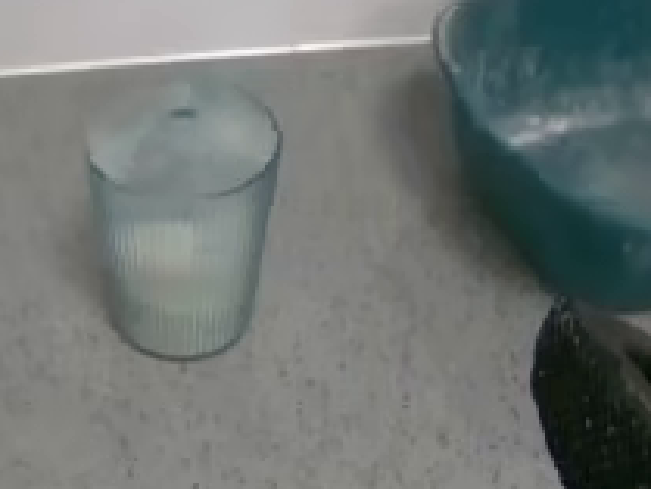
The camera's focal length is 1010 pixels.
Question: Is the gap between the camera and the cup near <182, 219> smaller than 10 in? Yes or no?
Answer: no

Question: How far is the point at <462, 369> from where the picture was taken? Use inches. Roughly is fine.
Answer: 20

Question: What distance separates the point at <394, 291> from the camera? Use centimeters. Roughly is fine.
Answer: 53

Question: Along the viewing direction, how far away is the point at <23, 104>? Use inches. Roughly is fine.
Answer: 25

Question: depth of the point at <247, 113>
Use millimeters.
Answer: 460

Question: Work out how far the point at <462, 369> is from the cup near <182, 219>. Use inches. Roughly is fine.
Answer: 6

